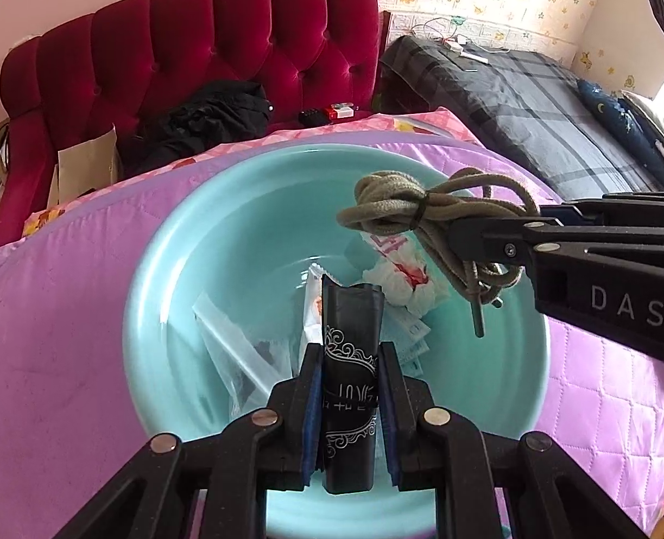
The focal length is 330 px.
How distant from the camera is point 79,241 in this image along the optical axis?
11.43 inches

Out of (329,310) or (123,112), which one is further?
(123,112)

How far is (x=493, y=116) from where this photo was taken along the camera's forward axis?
850 mm

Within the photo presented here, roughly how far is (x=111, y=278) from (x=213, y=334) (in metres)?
0.173

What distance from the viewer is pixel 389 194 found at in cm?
14.0

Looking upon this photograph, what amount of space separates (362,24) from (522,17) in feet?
3.379

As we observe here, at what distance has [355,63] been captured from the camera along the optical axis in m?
0.960

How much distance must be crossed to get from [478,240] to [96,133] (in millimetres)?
1040

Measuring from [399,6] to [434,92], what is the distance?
42.2 centimetres

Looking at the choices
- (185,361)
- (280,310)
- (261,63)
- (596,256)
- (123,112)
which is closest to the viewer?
(596,256)

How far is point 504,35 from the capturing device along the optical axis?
46.09 inches

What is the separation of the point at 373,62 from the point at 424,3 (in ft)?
1.380

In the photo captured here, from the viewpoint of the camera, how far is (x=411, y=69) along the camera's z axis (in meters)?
1.052

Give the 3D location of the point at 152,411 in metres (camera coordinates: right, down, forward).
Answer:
(-0.095, 0.074, 0.145)

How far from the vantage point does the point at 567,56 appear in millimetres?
1371

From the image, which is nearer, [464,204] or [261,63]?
[464,204]

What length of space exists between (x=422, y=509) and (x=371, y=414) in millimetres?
83

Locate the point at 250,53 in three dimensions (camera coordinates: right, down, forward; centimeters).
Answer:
(-24.6, -62.8, 80.8)

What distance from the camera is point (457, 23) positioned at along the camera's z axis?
1.073 m

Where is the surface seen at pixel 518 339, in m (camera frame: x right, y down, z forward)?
(0.123, 0.047, 0.194)

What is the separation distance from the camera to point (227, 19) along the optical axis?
28.28 inches

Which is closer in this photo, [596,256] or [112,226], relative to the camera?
[596,256]

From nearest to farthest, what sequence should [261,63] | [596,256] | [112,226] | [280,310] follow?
[596,256], [280,310], [112,226], [261,63]
